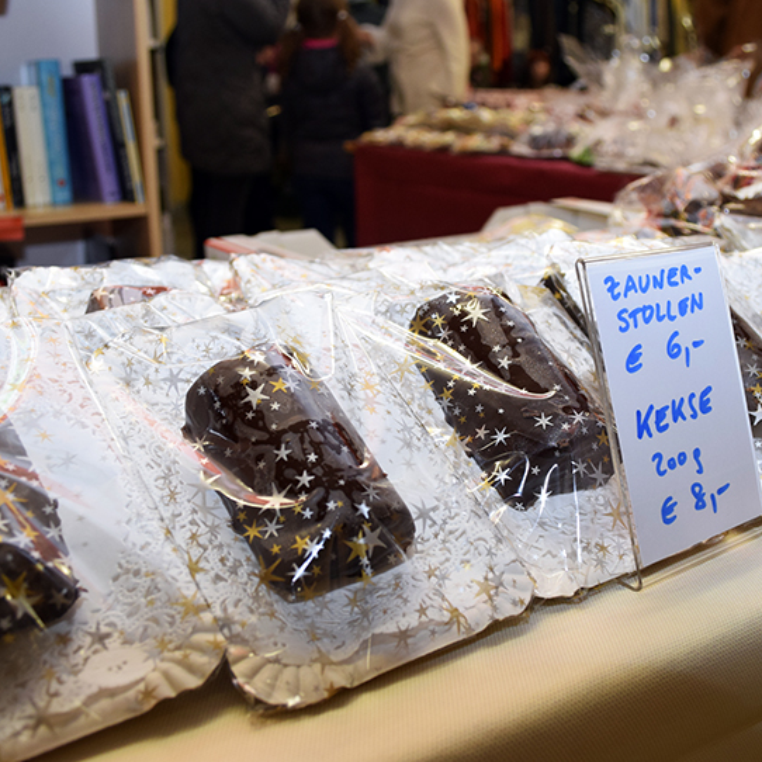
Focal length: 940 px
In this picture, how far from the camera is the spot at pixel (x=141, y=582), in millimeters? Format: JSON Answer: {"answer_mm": 546}
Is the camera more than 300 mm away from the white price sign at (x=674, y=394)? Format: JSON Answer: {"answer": true}
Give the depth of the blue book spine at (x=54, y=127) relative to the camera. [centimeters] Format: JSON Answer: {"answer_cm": 149.3}
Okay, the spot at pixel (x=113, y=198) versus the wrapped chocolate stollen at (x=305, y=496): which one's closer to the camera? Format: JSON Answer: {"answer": "wrapped chocolate stollen at (x=305, y=496)"}
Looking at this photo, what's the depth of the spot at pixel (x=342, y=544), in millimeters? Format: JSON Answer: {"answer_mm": 559}
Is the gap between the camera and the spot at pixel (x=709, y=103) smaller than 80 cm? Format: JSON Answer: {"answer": false}
